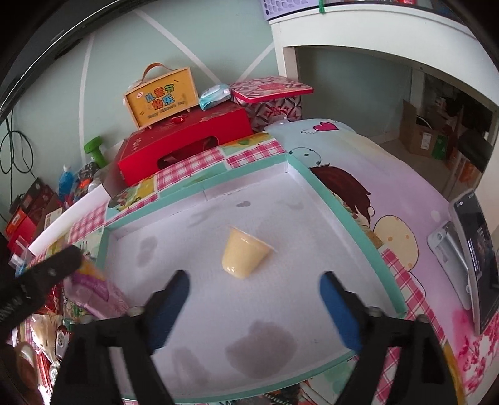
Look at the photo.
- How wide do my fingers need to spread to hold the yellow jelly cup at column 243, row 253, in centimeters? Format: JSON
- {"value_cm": 3.6}
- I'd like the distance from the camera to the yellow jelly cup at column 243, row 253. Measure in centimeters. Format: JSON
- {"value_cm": 16.7}
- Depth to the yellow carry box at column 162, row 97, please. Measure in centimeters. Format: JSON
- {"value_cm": 42.0}
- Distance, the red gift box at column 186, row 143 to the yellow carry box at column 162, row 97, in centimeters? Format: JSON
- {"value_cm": 20.5}
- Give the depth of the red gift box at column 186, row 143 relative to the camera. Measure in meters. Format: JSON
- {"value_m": 0.400}
